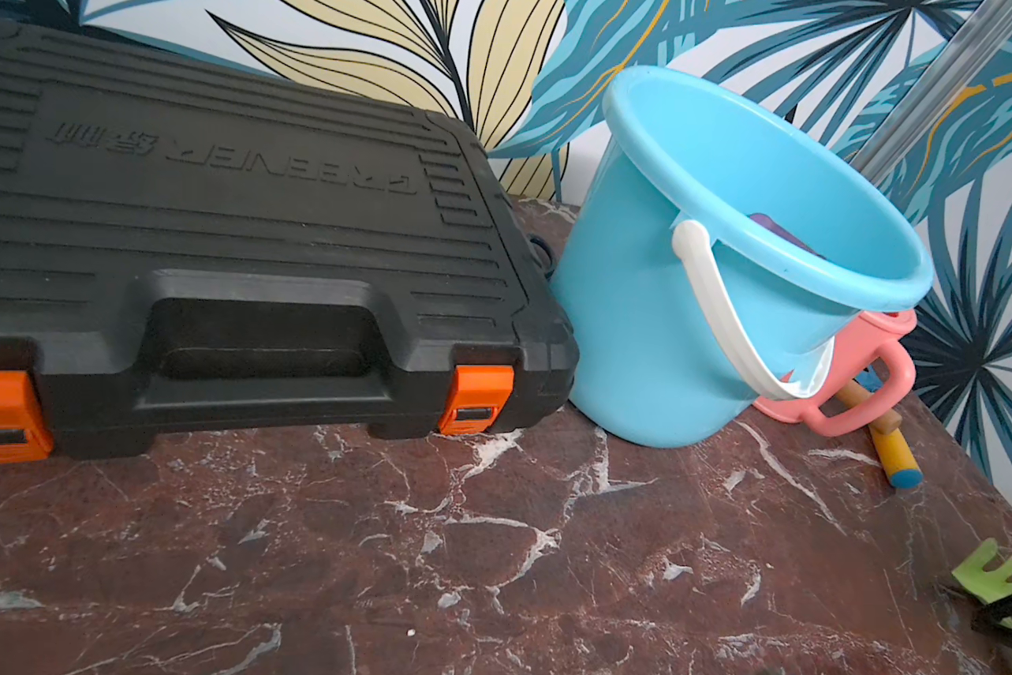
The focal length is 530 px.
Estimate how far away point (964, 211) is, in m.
0.64
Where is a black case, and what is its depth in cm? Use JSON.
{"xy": [225, 246], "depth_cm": 27.7}
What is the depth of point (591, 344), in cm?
36.0
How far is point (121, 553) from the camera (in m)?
0.25
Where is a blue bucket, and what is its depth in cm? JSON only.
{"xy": [708, 305], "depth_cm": 26.5}
